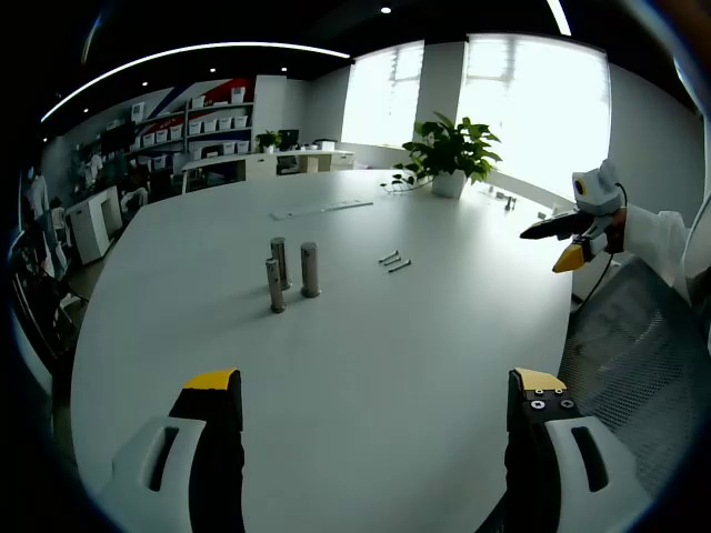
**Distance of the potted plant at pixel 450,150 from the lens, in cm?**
79.9

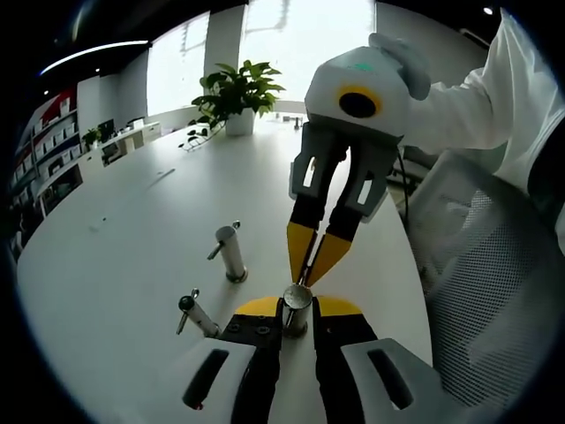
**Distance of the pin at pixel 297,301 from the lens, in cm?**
11.4

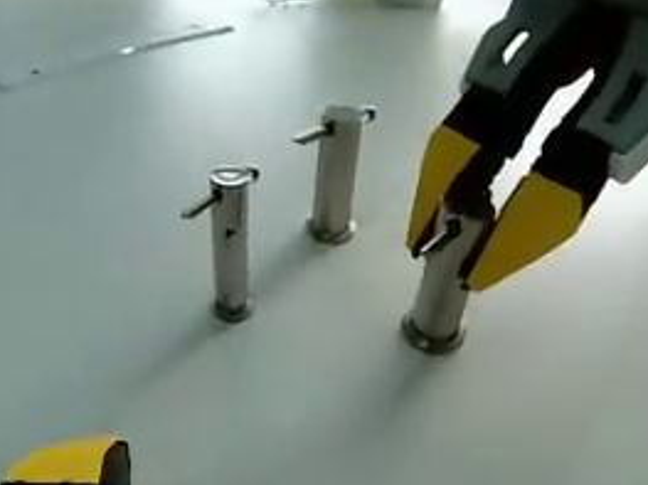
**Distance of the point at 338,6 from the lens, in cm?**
77.1

